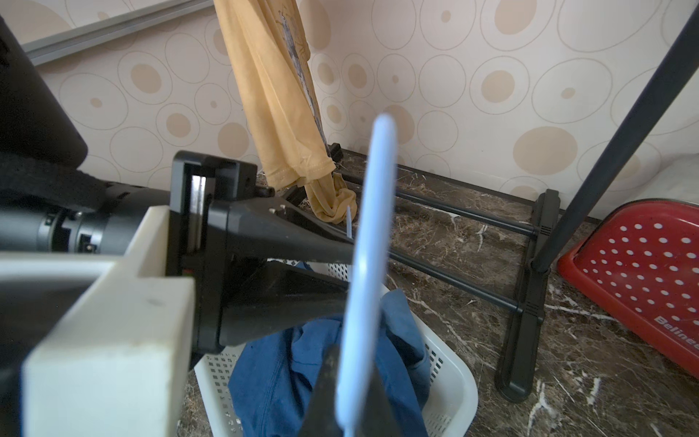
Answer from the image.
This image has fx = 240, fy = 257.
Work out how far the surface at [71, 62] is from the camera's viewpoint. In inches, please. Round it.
19 inches

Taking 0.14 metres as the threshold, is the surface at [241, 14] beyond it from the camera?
yes

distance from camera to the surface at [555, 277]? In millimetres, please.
431 millimetres

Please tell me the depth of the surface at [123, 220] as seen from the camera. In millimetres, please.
123 millimetres

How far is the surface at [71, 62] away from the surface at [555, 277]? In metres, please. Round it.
0.99 metres

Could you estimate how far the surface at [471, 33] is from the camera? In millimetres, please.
449 millimetres

